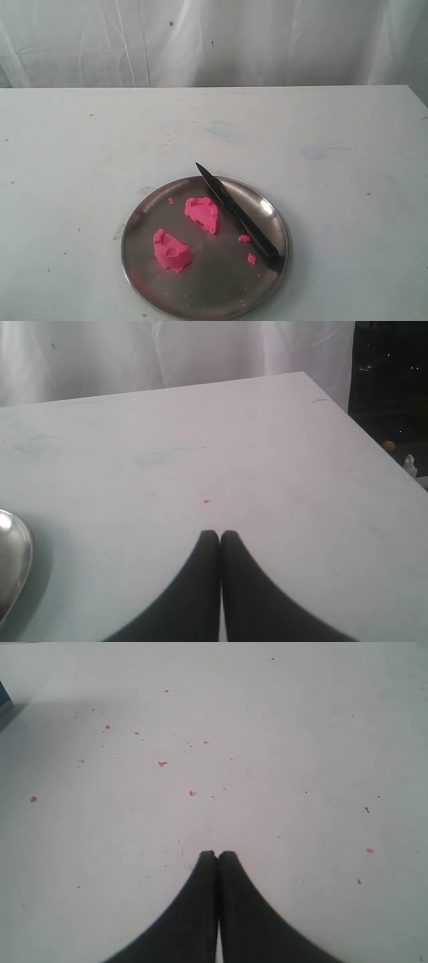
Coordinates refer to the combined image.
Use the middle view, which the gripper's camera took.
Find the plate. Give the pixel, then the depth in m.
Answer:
[20,555], 0.349 m

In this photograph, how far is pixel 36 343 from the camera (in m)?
0.682

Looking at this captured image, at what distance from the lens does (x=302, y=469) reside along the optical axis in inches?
17.80

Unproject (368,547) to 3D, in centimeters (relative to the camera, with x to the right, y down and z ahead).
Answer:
(15.8, 8.2, 33.7)

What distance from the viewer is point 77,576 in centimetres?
33.0

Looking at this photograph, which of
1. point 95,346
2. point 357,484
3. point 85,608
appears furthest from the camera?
point 95,346

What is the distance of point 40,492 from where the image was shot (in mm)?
447

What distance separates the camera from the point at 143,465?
1.593 feet

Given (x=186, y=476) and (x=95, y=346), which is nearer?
(x=186, y=476)

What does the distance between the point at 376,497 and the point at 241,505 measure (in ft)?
0.527

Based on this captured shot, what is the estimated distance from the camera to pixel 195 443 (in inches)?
20.74

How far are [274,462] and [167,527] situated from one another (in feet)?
0.602

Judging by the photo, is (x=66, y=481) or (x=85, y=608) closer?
(x=85, y=608)

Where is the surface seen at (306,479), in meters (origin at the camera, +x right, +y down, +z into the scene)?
(0.122, 0.018, 0.433)

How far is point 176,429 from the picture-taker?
0.568m

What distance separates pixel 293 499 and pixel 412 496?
139 mm

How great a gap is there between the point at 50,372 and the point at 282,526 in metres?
0.611

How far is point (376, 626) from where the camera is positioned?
0.270 metres
